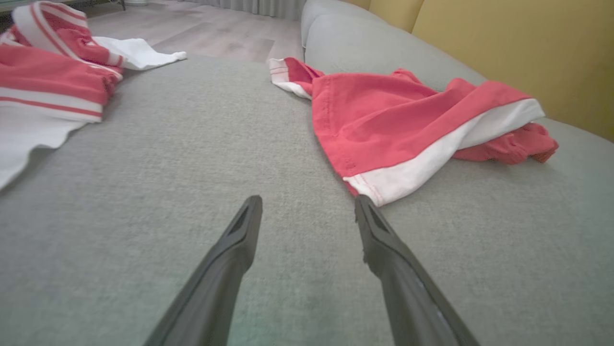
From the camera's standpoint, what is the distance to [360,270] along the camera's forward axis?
0.14 m

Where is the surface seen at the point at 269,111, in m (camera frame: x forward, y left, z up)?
(0.236, 0.038, 0.073)

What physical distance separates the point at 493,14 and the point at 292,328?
1.17 meters

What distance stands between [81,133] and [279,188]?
0.16 metres

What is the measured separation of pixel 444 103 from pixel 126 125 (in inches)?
10.81

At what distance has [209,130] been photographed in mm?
199

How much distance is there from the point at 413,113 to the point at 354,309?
169mm

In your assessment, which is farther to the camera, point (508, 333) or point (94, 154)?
point (94, 154)

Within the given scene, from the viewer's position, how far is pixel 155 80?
25.8cm

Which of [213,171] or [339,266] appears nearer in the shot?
[339,266]

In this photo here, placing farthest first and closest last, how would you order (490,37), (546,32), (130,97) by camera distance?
(490,37)
(546,32)
(130,97)

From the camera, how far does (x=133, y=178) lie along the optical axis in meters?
0.15

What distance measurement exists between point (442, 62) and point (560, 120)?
0.34 metres

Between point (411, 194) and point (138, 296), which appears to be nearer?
point (138, 296)

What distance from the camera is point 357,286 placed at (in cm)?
13.0

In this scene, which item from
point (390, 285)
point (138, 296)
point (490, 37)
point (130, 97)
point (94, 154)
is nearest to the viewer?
point (390, 285)

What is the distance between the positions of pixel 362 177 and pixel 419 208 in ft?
0.15

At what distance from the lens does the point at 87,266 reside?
11.4 cm

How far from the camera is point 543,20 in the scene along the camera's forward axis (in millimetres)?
619

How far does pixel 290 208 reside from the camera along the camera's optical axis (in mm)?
155

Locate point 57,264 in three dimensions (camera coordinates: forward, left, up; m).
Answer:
(0.113, 0.127, -0.041)

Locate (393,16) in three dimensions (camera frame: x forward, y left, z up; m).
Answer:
(1.648, -0.614, 1.199)

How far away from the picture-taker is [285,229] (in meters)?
0.14
